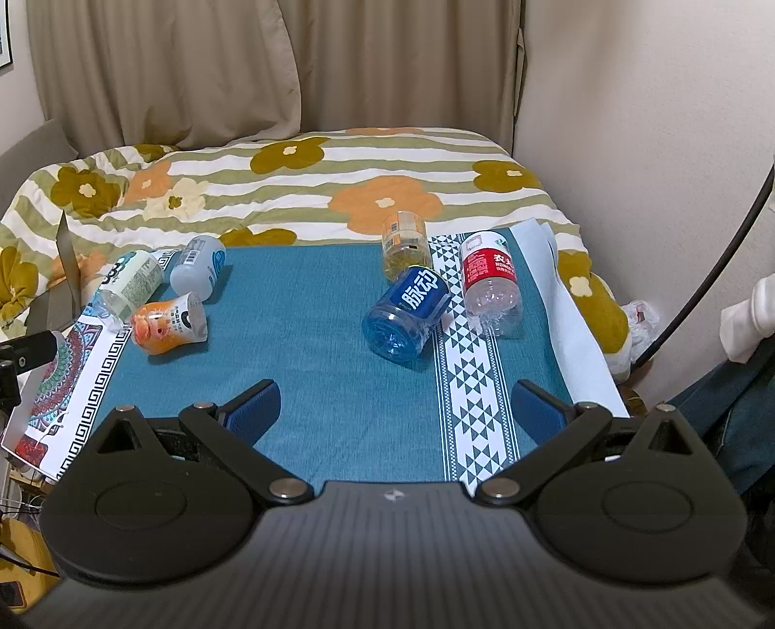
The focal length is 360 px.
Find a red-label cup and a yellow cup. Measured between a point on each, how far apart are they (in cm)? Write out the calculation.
Red-label cup: pixel (489, 283), depth ≈ 37.4 cm
Yellow cup: pixel (404, 242), depth ≈ 42.2 cm
Difference across the image ≈ 10.2 cm
Depth difference = 42.2 - 37.4 = 4.8 cm
Straight-line distance = √(difference across the image² + depth difference²) = √(10.2² + 4.8²) = 11.3 cm
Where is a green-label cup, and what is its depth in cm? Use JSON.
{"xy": [128, 285], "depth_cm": 38.0}
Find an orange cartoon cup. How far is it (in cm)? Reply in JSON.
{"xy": [167, 323], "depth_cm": 34.3}
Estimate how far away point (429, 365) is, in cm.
37.0
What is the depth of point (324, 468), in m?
0.291
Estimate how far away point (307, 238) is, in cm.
83.3
